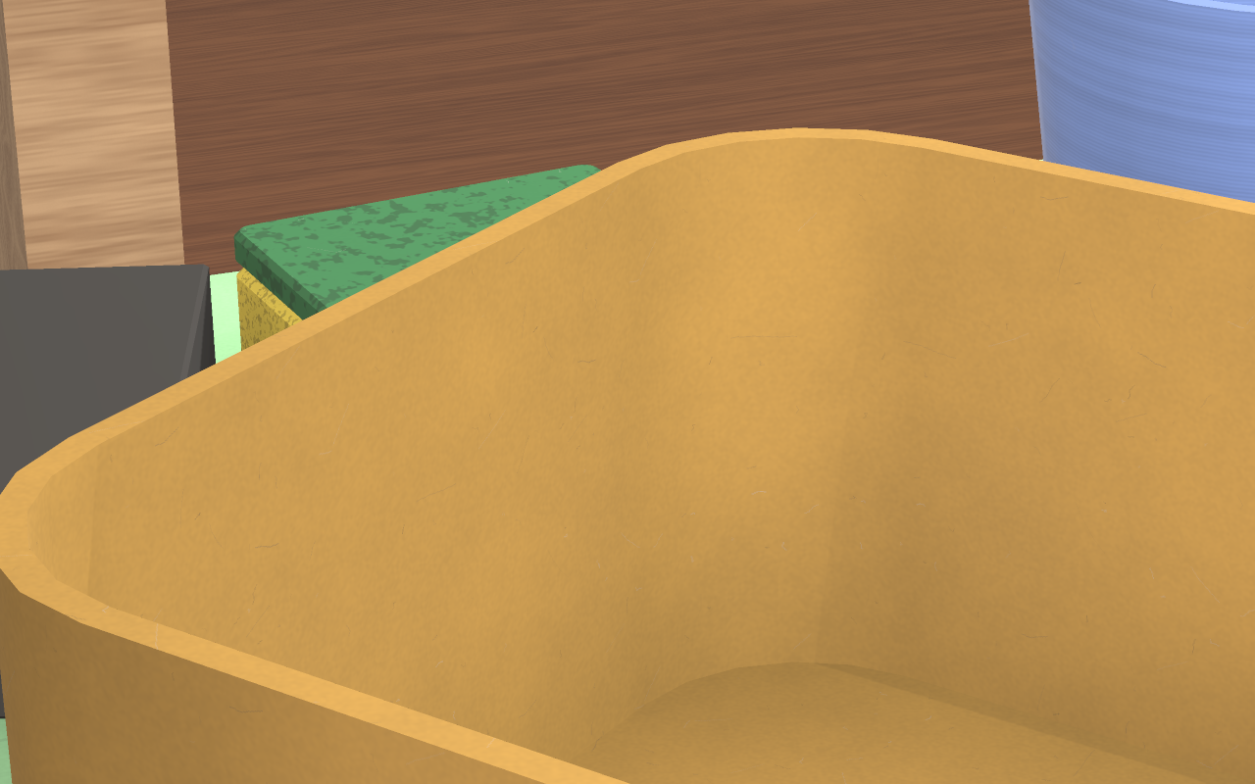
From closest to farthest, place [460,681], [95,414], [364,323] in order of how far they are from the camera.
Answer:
[364,323] → [460,681] → [95,414]

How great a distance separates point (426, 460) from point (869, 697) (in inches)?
3.47

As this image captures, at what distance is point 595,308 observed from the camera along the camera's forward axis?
0.40m

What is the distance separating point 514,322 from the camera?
0.39m

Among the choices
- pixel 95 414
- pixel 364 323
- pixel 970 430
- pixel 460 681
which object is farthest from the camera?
pixel 95 414

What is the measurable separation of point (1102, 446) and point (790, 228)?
50mm

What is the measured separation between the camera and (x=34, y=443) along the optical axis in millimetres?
457

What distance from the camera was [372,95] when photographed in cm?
334.8

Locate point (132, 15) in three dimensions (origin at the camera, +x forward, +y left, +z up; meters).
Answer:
(1.728, 0.271, 0.207)

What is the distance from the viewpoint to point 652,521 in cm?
42.3

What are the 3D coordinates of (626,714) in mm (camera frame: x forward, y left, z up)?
(429, 0, -44)

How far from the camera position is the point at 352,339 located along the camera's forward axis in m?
0.36

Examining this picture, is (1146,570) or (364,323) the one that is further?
(1146,570)

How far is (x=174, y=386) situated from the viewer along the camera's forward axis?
0.34 m

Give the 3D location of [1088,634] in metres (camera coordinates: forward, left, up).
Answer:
(0.419, -0.061, -0.032)

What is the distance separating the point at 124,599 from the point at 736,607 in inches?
4.89

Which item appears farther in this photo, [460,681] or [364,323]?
[460,681]

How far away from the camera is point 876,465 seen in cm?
42.8

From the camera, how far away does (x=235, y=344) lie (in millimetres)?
561

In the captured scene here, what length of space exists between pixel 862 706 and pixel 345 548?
0.10m

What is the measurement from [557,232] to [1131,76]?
0.09m

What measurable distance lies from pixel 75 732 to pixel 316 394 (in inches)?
2.71
